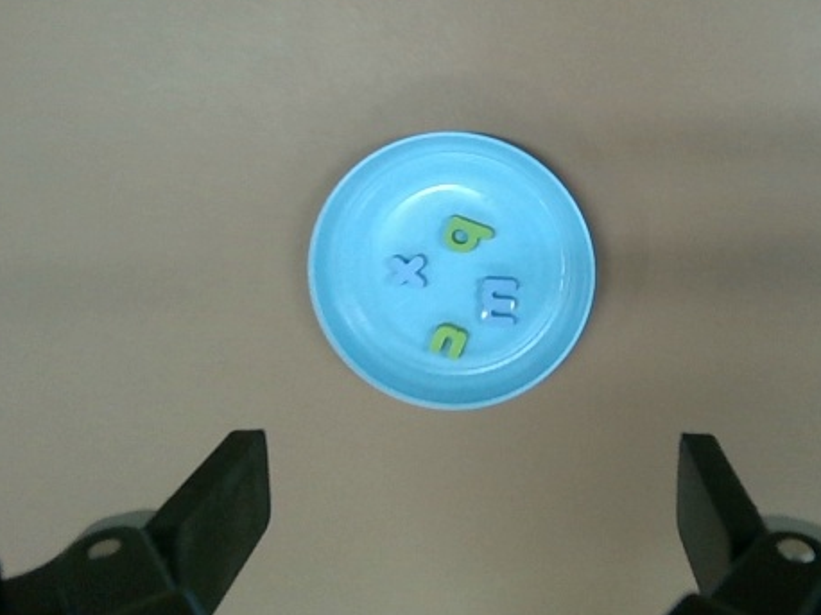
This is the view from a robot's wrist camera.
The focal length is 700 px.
From the fingertips, the distance to the sky blue plate seen at (x=348, y=309) comes to 359 mm.
